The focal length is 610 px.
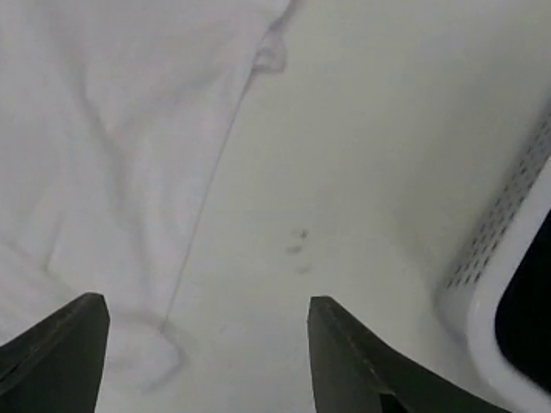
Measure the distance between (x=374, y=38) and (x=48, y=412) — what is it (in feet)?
1.171

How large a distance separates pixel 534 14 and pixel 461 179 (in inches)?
5.22

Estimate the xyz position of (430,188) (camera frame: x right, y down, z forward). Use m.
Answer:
(0.102, -0.011, 0.413)

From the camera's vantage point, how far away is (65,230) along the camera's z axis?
34.2 centimetres

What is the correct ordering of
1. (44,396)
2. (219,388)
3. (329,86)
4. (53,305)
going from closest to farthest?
(44,396) → (53,305) → (219,388) → (329,86)

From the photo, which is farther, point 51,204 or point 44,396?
point 51,204

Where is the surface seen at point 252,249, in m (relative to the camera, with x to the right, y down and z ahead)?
(-0.015, 0.026, 0.375)

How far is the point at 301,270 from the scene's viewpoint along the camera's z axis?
0.383 meters

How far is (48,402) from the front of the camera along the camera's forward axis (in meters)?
0.099

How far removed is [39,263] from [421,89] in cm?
26.7

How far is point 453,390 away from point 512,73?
0.392 meters

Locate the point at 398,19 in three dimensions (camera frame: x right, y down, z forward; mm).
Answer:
(81, -124, 415)

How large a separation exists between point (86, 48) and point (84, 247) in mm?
116

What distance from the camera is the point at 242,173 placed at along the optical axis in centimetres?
37.6

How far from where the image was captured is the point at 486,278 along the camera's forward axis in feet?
0.995

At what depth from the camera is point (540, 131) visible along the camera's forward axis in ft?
1.344

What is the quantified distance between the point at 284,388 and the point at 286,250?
0.281ft

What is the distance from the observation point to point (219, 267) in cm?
36.8

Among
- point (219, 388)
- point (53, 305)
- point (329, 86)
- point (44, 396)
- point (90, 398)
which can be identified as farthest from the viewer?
point (329, 86)

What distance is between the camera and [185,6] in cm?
37.3

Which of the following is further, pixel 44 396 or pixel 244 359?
pixel 244 359

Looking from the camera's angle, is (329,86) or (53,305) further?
(329,86)

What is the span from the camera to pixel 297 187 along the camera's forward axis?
0.386 metres
